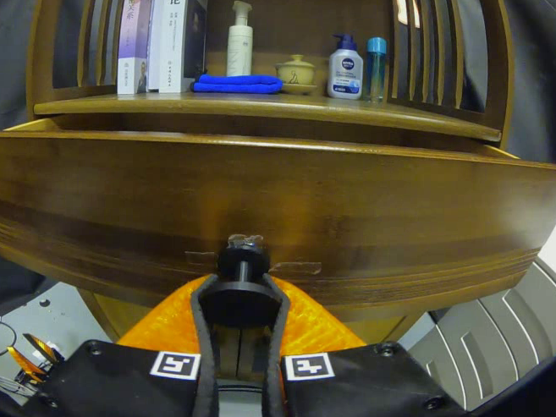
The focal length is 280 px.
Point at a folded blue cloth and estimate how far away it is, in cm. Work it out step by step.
Position in the image: (237, 83)
Edges: (193, 84), (282, 85)
Size in pixels = √((282 - 193)² + (85 - 84)²) = 89 px
True size ≈ 13.9 cm
Depth = focal length × true size / size in pixels = 280 × 13.9 / 89 = 43.7 cm
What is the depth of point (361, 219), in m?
0.147
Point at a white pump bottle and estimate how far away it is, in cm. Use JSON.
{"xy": [239, 38], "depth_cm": 43.5}
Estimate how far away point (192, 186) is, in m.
0.146
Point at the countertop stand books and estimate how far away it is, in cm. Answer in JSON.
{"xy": [165, 30], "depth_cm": 35.6}
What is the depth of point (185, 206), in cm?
15.0
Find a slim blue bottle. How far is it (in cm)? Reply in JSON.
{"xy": [375, 68], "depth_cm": 44.3}
